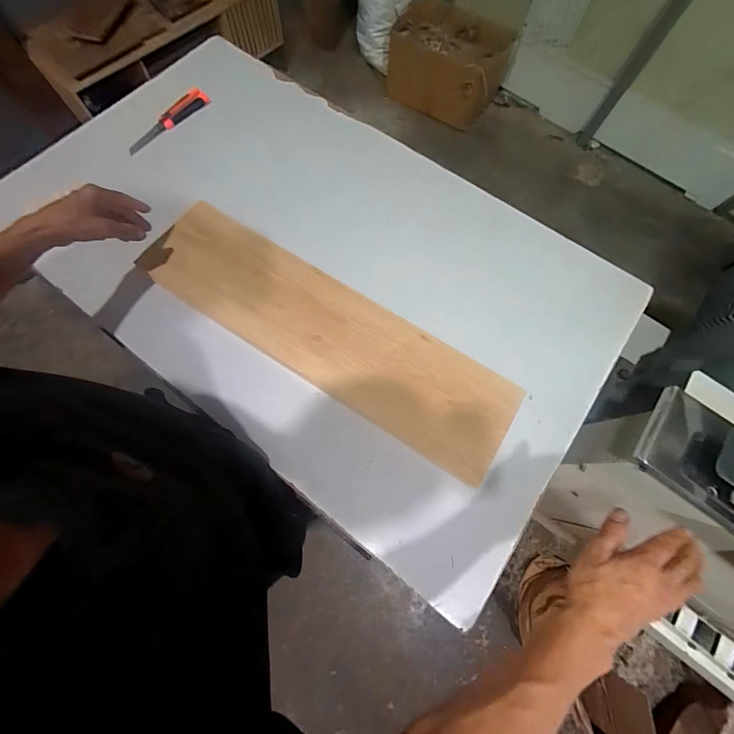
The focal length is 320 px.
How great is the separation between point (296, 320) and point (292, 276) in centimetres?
8.7

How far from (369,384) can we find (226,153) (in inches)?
26.08

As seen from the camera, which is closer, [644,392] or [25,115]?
[644,392]

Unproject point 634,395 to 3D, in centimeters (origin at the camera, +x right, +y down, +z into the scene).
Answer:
(59.5, 6.4, 71.0)

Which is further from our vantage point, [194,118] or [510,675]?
[194,118]

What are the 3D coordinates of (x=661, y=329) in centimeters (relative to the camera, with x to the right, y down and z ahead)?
(76.9, -9.7, 83.6)

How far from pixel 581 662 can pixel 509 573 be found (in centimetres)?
118.7

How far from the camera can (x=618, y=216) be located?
5.755ft

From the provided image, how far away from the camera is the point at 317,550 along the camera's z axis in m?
1.247

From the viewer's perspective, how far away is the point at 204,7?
133.4cm

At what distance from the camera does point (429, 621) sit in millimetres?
1250

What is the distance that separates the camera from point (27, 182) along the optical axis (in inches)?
23.51

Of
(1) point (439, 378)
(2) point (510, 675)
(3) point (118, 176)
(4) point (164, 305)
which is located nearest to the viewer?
(2) point (510, 675)

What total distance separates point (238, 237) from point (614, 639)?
743 mm

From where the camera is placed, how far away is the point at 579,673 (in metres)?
0.292

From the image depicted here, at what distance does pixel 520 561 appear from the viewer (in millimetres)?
1281

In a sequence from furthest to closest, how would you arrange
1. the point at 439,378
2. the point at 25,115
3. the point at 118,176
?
the point at 25,115, the point at 118,176, the point at 439,378

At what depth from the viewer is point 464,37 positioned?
169.7 centimetres

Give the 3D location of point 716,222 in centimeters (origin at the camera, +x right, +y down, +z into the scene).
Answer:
(189.1, -78.0, 172.9)

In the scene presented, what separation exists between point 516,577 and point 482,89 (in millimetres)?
2302

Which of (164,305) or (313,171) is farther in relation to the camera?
(313,171)

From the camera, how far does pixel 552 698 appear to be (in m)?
0.281

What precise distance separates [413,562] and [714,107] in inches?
94.30
